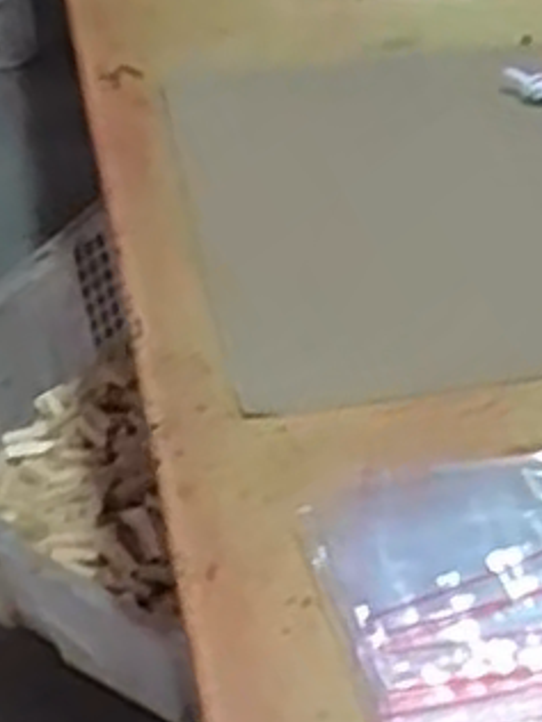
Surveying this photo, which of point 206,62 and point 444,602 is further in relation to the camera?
point 206,62

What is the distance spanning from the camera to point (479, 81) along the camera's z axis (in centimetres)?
62.3

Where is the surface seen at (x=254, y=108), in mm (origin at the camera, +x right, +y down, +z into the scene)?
(-7, -114, 609)

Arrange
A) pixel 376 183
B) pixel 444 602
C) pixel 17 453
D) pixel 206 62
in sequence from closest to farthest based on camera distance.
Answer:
pixel 444 602 < pixel 376 183 < pixel 206 62 < pixel 17 453

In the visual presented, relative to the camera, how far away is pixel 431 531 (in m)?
0.433

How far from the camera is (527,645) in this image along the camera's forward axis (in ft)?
1.320

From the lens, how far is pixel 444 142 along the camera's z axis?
59.2 cm

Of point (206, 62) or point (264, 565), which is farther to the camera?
point (206, 62)

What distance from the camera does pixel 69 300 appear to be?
117.5 centimetres

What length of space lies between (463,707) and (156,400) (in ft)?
0.534

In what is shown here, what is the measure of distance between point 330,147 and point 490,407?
0.170 metres

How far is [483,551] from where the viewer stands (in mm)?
428

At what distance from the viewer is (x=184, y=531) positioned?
0.438 meters

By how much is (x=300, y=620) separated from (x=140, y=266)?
0.179 m

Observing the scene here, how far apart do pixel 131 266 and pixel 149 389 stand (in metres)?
0.070

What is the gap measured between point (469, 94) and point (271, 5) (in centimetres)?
11.8

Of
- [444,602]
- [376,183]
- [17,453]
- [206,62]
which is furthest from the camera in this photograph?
[17,453]

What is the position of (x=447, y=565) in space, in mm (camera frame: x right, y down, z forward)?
(57, 66, 422)

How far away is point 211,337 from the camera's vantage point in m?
0.504

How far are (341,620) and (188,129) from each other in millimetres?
268

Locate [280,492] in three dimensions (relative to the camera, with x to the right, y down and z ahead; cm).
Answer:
(0.3, 4.5, 45.3)

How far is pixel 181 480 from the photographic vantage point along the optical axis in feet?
1.490
